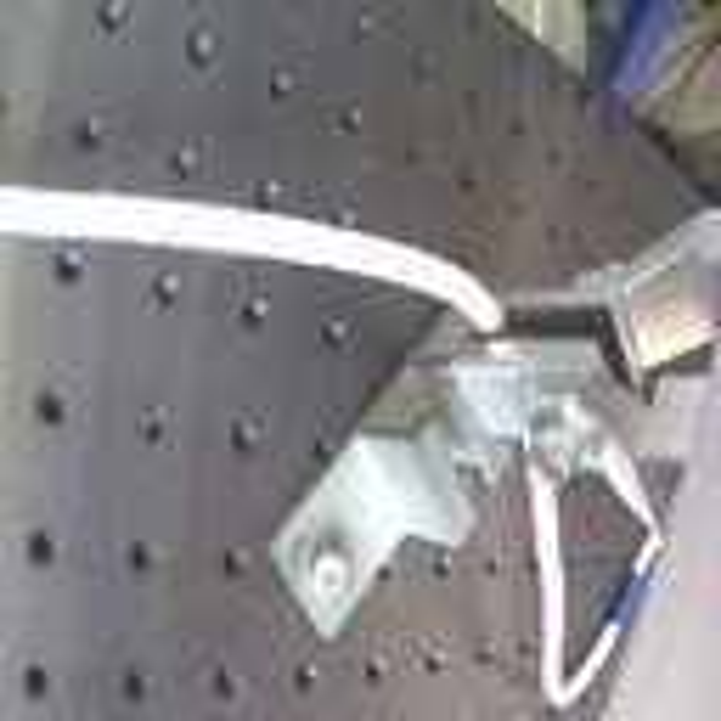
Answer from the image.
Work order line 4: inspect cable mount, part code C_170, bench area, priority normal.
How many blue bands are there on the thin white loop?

Just one.

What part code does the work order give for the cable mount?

The part code for the cable mount is C_170.

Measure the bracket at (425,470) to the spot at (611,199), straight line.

16.5 cm

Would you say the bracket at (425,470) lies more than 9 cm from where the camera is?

yes

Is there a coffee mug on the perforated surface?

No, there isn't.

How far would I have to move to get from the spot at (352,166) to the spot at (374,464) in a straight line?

6.6 cm

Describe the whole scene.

A dark metal surface covered in a grid of holes fills most of the view, with silver metal parts mounted on it towards the right. A thick white cable or tube curves in from the left to meet those parts, and a thinner white loop hangs below them. Some dark wires and a blue object can be seen past the edge of the surface.

